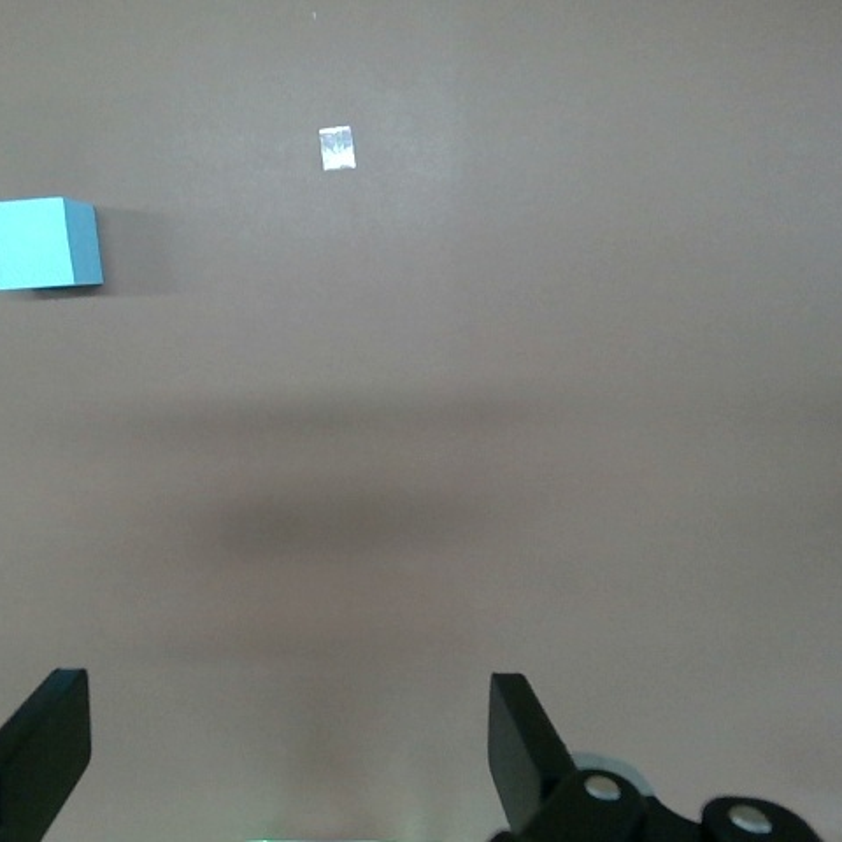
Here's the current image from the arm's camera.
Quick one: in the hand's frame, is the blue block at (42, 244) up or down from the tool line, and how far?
16.3 centimetres up
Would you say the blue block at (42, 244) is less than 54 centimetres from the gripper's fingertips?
yes
